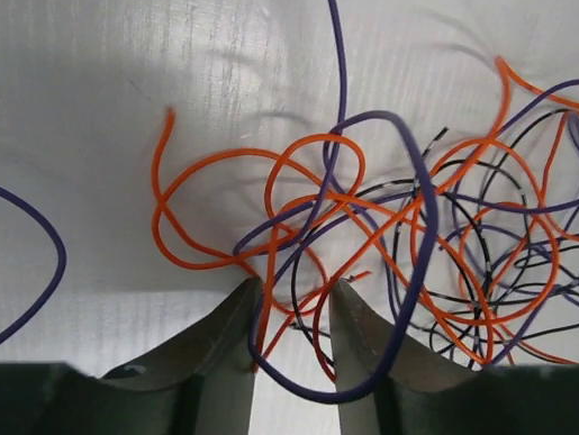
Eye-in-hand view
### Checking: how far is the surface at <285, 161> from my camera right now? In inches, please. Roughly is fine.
5 in

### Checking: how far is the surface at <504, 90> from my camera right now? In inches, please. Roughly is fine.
6 in

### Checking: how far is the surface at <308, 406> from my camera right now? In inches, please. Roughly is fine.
7 in

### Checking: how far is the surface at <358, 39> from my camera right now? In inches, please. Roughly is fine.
5 in

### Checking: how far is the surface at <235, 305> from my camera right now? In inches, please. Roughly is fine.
4 in

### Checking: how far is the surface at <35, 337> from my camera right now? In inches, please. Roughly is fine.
5 in

